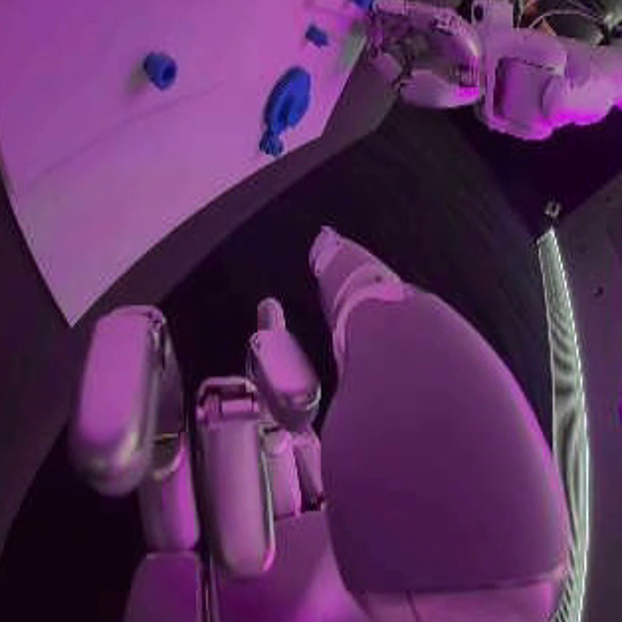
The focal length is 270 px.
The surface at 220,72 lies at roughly 157mm from the camera.
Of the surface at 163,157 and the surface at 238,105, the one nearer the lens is the surface at 163,157.
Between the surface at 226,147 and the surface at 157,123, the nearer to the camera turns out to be the surface at 157,123.
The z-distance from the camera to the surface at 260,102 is 225mm.
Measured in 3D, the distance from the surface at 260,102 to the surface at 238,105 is 30mm.
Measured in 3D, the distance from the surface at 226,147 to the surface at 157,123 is 92mm.
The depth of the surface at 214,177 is 246mm.
